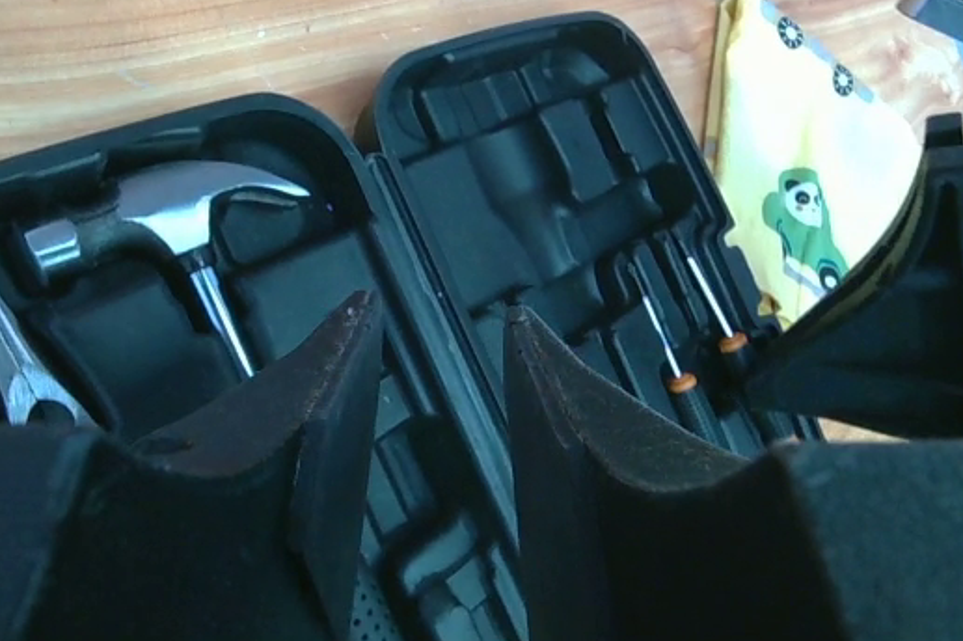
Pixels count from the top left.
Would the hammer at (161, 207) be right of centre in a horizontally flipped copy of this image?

yes

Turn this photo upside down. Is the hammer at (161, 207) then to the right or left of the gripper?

right

